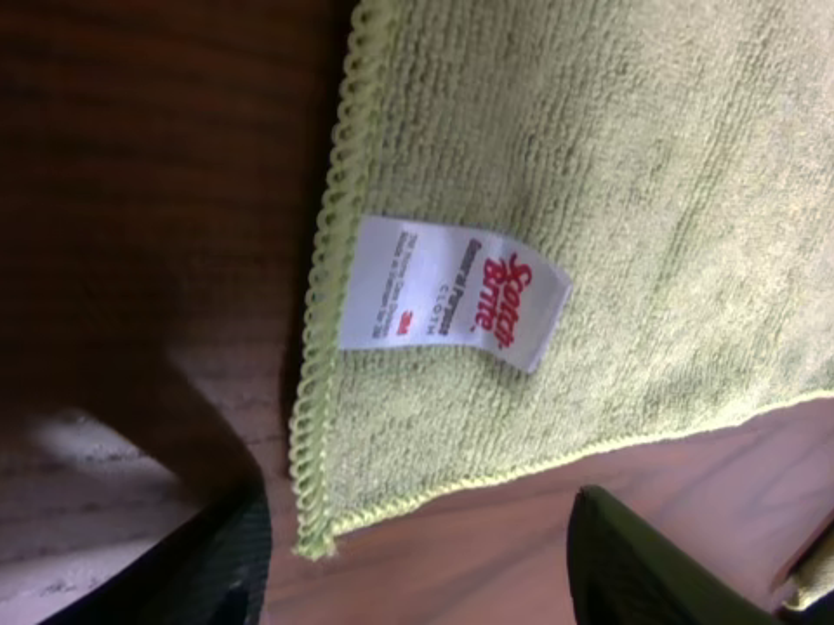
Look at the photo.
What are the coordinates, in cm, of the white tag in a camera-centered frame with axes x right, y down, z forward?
(0.6, -0.4, 9.1)
